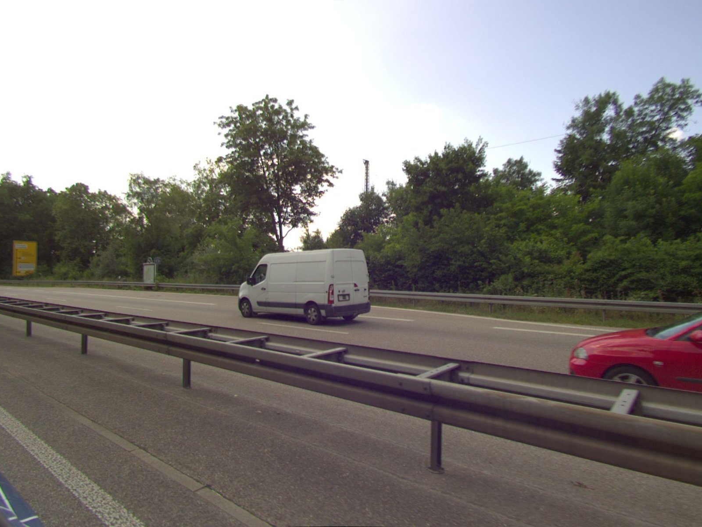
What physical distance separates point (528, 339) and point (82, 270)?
71490 millimetres

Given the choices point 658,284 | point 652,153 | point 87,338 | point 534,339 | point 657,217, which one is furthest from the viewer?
point 652,153

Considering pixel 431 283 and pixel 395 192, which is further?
pixel 395 192

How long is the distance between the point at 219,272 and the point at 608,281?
27.9 m

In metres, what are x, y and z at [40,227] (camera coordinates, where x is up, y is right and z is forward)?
(5.84, -51.38, 71.19)

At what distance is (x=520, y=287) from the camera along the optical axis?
60.1 feet

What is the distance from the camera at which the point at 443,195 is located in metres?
32.8

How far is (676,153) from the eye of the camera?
29367 millimetres

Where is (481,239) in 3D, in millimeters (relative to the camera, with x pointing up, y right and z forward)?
(1048, 5917, 19985)

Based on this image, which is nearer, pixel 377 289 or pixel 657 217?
pixel 377 289

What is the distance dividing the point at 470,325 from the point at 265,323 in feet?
22.8

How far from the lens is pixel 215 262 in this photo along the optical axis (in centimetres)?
3427

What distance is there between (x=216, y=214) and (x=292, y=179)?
98.5ft

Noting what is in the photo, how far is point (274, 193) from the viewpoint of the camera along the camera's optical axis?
89.4 ft

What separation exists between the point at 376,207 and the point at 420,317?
35226 millimetres

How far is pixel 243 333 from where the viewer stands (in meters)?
12.9

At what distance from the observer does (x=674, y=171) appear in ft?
91.2

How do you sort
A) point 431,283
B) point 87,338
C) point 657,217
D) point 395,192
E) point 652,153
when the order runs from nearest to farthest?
point 87,338 → point 431,283 → point 657,217 → point 652,153 → point 395,192

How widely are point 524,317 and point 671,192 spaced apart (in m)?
17.4

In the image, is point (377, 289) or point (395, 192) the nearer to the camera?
point (377, 289)

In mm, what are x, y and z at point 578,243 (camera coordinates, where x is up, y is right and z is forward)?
(1243, 14663, 28529)

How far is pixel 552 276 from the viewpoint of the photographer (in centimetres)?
1697

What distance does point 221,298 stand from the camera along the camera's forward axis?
3073 centimetres
